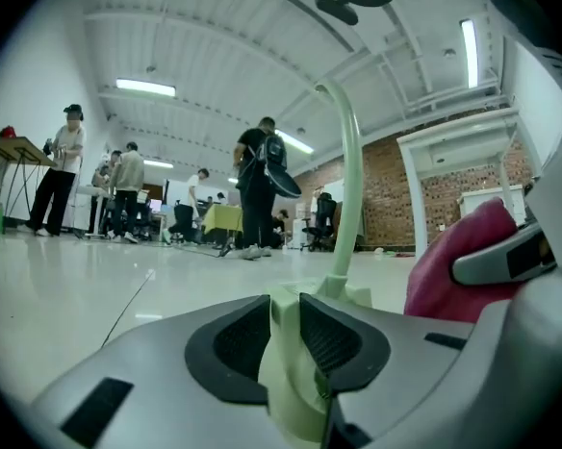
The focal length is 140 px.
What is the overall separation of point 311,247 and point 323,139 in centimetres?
287.6

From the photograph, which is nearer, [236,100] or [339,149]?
[236,100]

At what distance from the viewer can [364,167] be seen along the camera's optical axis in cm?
293.1

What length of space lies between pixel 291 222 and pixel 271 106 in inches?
133.73

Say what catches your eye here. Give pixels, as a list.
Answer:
- handle (349, 169)

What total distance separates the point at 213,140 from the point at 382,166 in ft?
14.617

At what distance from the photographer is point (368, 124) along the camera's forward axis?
2698 mm

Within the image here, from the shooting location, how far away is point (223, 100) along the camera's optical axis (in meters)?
2.373

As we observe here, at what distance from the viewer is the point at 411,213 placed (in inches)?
82.27

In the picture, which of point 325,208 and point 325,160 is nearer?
point 325,208

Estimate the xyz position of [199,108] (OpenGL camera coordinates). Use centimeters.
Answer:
(-178.6, 252.9, -242.8)

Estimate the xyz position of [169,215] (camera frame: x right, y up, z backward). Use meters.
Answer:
(-3.448, 0.260, -3.904)

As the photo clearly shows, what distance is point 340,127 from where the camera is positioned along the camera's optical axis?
296.7 cm

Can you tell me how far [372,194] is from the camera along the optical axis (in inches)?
107.89

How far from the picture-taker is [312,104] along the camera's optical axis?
2.452m

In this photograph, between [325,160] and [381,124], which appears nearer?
[381,124]

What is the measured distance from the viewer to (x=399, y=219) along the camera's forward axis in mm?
2262

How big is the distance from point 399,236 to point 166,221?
19.294ft
